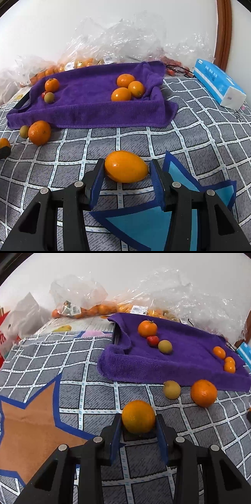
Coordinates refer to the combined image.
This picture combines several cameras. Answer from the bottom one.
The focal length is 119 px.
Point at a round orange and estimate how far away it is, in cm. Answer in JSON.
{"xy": [138, 416], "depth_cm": 10.3}
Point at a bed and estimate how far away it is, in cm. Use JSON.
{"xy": [102, 396], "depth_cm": 13.4}
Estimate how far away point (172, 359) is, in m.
0.207
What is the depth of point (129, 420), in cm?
10.3
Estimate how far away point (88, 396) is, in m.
0.130
